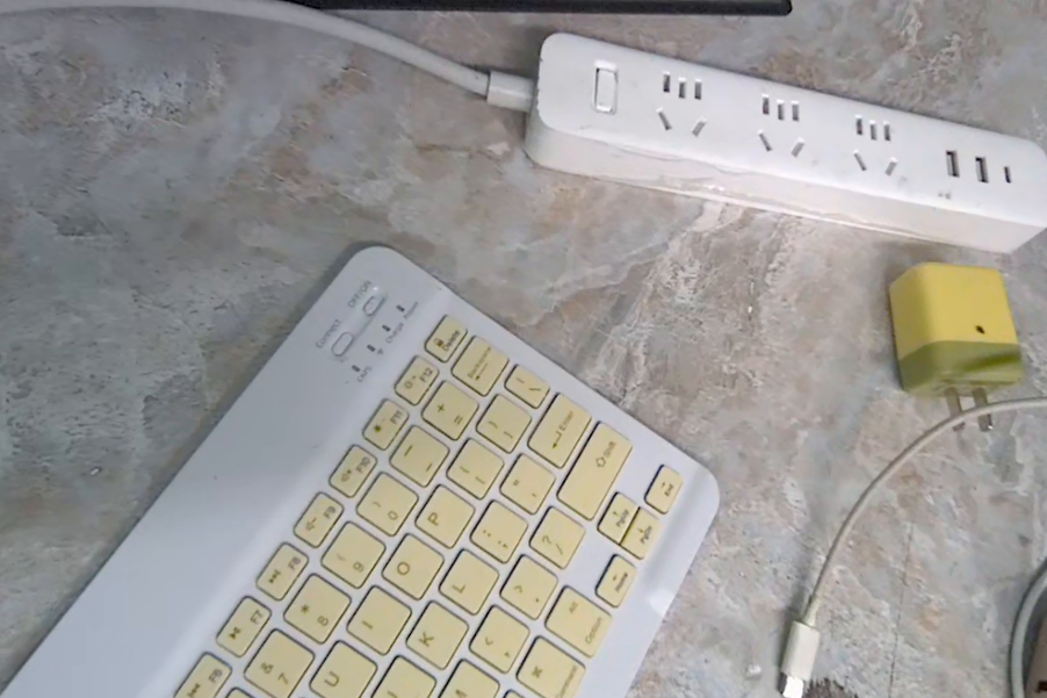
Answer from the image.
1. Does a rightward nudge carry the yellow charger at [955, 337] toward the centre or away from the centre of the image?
away from the centre
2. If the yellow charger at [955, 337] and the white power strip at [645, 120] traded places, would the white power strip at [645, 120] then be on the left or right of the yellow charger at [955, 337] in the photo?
right
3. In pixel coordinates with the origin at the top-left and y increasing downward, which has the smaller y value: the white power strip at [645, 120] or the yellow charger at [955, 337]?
the white power strip
